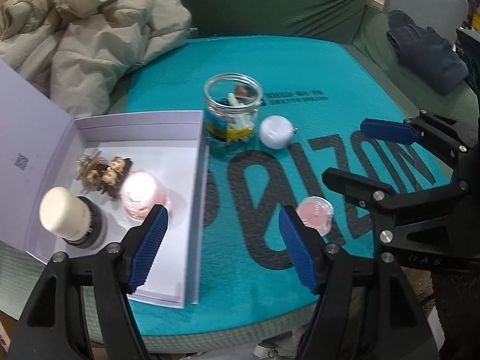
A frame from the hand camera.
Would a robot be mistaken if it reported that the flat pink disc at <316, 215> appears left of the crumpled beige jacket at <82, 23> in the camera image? yes
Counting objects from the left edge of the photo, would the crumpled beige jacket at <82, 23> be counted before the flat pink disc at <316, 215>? yes
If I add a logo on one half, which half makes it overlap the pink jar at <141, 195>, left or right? left
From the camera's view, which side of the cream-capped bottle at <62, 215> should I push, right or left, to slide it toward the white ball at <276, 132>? left
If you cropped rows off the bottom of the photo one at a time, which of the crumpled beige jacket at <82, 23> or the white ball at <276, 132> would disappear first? the white ball
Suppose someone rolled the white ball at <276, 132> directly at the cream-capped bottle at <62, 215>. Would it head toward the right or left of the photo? left
